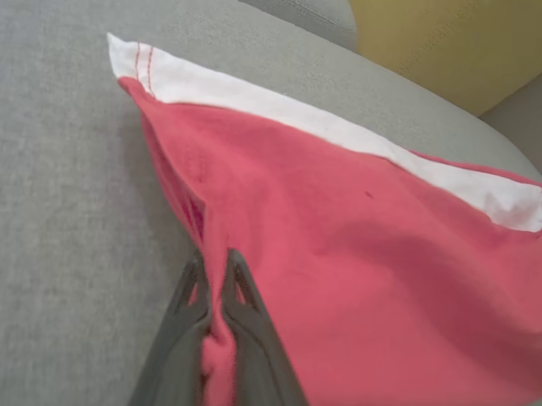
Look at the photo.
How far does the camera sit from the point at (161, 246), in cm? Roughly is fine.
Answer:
It's roughly 12 cm from the lens.
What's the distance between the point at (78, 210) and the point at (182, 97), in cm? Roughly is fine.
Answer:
approx 6 cm
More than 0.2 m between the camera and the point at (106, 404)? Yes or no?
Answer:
No
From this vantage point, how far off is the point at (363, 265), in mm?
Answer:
That's 146 mm.
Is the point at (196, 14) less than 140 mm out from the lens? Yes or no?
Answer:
No
